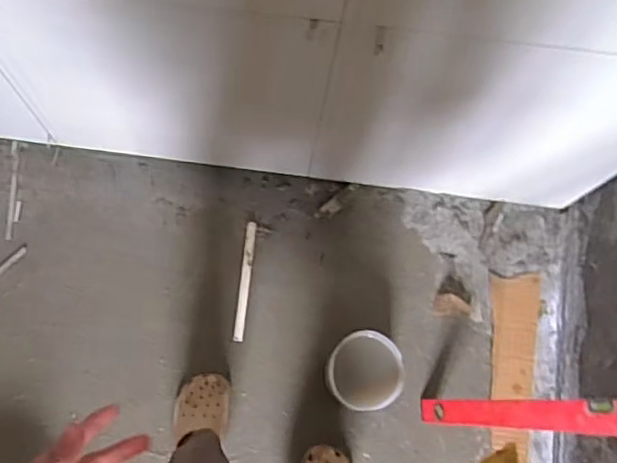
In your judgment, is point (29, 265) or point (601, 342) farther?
point (29, 265)

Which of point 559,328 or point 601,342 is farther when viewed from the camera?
point 559,328

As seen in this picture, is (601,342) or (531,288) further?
(531,288)

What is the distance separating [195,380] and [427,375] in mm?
512

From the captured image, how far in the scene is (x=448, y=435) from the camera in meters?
1.347

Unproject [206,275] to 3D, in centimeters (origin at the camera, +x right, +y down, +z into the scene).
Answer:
(-23.9, 10.3, 141.8)

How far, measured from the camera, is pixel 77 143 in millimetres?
1452

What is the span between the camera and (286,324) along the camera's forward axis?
1399mm

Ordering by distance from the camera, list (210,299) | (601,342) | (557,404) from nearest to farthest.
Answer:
(557,404) → (601,342) → (210,299)

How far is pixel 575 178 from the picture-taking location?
4.228ft

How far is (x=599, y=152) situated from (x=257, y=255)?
2.314 feet

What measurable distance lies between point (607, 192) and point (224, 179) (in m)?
0.804

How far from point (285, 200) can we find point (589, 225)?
2.138 ft

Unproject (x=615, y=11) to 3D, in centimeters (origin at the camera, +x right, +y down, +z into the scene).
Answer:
(40.2, -28.7, 89.3)

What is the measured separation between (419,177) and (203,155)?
0.499m

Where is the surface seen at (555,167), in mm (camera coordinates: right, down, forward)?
(473, -119, 1267)

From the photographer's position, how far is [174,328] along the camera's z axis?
4.554 feet

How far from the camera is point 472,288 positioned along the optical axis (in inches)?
56.38

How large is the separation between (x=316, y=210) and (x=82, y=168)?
1.891ft

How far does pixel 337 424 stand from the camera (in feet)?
4.447

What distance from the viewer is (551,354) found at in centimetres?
139.8

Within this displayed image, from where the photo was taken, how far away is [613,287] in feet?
4.055

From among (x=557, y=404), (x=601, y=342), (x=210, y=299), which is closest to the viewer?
(x=557, y=404)
